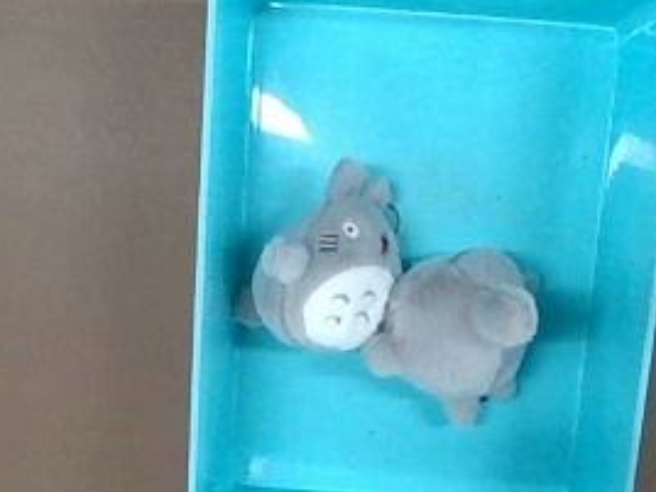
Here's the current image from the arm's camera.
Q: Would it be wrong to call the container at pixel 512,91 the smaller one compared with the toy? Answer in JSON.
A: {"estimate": "yes"}
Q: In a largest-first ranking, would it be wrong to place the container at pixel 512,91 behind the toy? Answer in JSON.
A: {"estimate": "yes"}
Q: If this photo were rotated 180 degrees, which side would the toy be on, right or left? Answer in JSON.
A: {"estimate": "left"}
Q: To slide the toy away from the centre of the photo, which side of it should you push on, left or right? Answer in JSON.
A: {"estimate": "left"}
